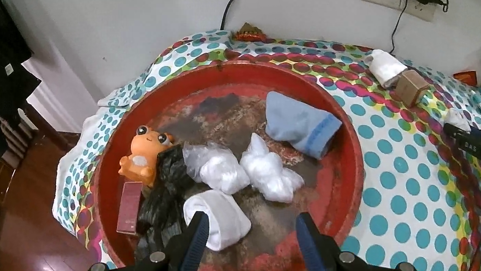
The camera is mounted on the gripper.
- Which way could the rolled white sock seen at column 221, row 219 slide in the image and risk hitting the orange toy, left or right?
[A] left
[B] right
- A
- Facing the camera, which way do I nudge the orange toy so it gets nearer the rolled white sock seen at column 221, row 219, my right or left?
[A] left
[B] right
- A
